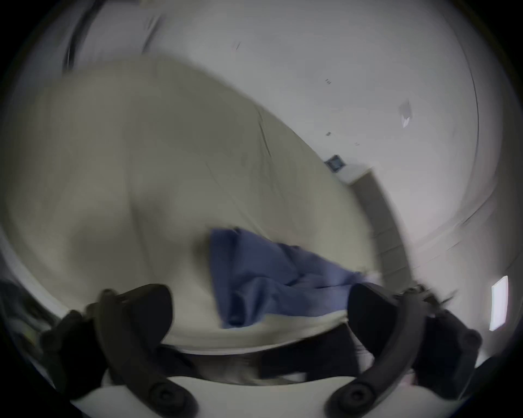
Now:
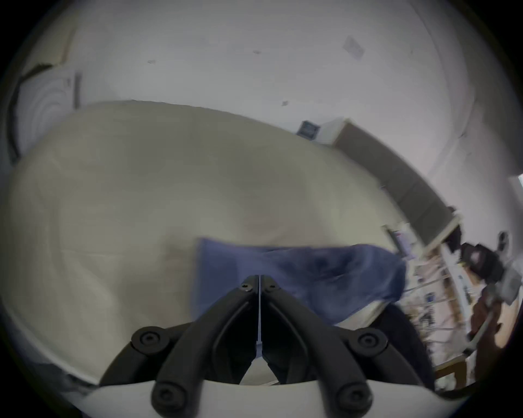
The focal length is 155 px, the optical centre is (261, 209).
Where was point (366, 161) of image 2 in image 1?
[369, 210]
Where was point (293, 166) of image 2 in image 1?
[321, 193]
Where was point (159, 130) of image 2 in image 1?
[233, 108]
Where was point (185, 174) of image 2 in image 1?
[259, 165]
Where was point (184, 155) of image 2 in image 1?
[256, 147]
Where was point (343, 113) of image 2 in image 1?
[371, 162]
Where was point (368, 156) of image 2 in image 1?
[373, 207]
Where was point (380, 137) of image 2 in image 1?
[389, 195]
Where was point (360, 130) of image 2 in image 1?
[376, 183]
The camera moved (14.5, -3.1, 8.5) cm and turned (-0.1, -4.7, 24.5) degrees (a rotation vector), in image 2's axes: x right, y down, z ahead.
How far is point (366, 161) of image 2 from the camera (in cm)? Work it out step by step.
Same point in image 1: (369, 210)
Lens distortion: too large to triangulate
Depth by eye ≈ 95.4 cm
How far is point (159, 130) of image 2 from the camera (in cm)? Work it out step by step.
Same point in image 1: (233, 108)
Lens distortion: too large to triangulate
Depth by eye ≈ 41.2 cm
